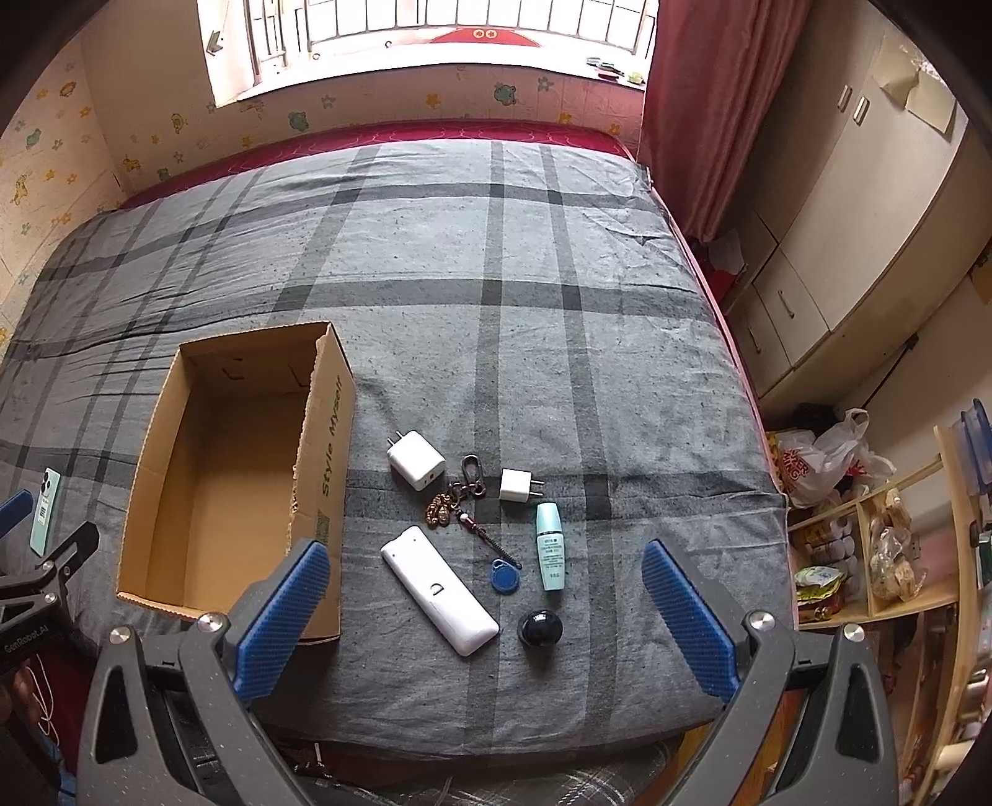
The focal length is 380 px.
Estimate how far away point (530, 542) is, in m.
0.371
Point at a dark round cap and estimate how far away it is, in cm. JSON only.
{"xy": [540, 627], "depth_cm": 30.1}
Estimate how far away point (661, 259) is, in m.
0.572
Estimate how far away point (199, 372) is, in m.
0.374
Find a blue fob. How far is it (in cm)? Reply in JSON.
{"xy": [503, 576], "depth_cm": 35.1}
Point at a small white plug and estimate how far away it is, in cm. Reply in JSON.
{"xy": [517, 485], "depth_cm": 37.7}
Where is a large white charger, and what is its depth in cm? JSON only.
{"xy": [415, 461], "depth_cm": 38.6}
